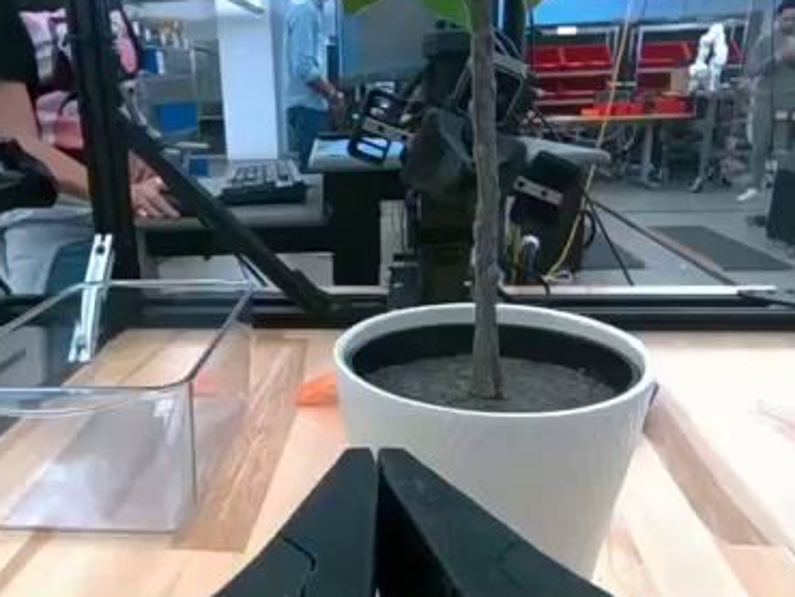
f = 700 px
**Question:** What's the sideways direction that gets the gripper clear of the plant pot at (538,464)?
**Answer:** left

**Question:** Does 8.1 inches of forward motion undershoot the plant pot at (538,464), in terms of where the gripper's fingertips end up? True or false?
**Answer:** false

